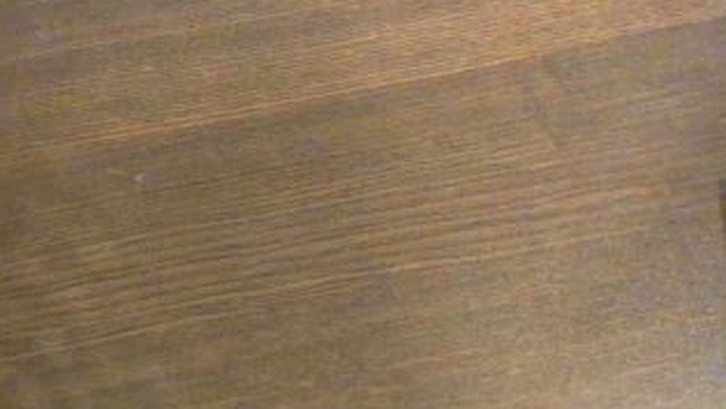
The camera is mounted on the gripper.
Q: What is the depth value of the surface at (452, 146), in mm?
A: around 413 mm
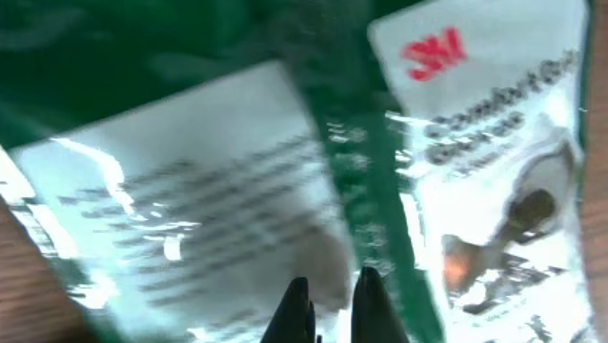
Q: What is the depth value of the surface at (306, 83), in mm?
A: around 92 mm
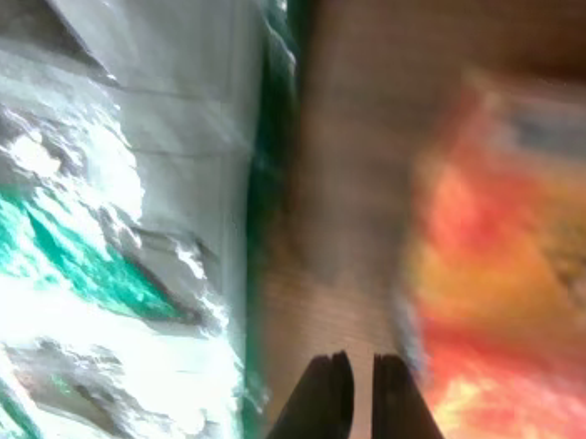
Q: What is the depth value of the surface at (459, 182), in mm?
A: around 83 mm
